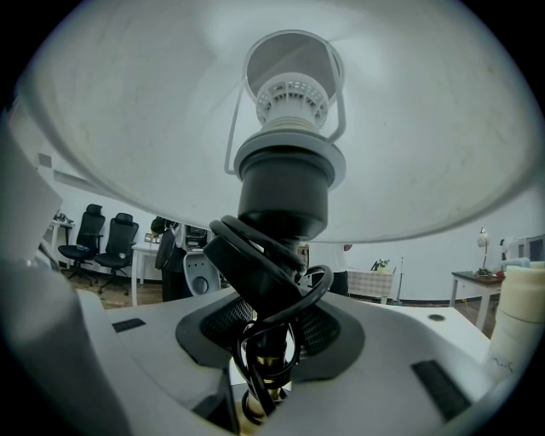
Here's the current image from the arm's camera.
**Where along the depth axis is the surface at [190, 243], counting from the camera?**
106.7 cm

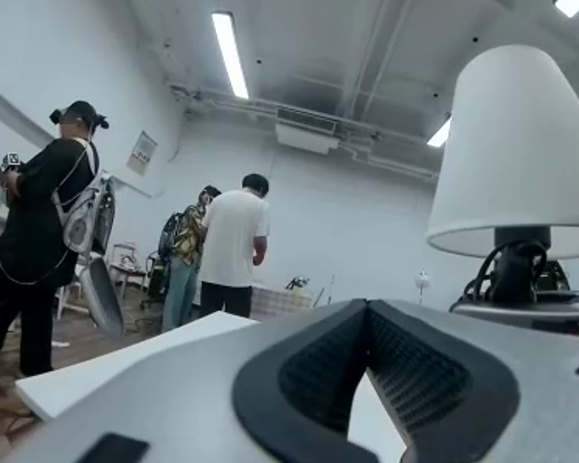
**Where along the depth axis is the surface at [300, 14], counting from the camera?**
182.7 cm

